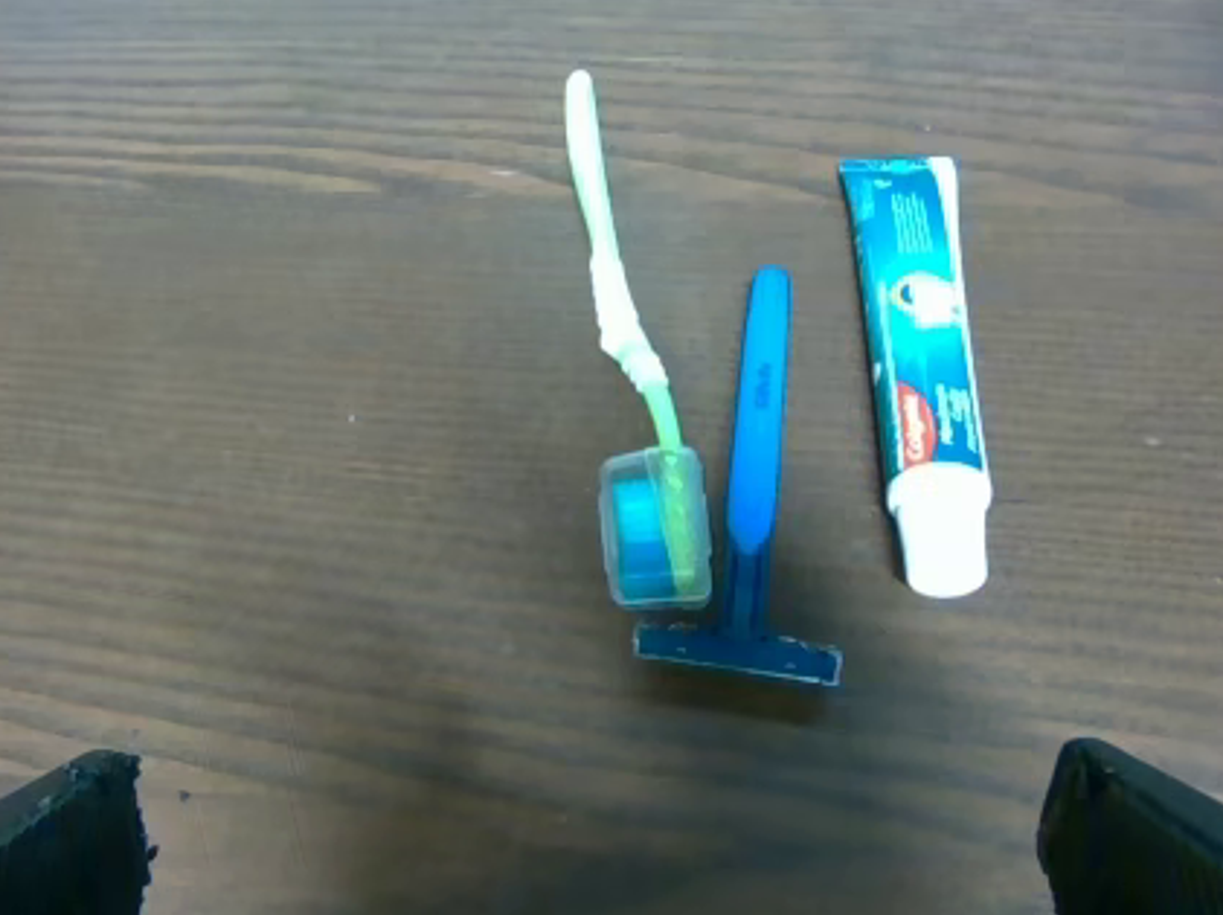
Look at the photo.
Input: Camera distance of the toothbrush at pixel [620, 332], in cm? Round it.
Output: 25
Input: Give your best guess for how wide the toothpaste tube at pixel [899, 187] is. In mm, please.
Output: 21
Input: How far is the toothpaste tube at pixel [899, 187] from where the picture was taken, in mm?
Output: 256
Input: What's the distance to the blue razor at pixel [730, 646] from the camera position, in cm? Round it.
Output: 19
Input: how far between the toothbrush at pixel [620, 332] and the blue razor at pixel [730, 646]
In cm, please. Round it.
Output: 9
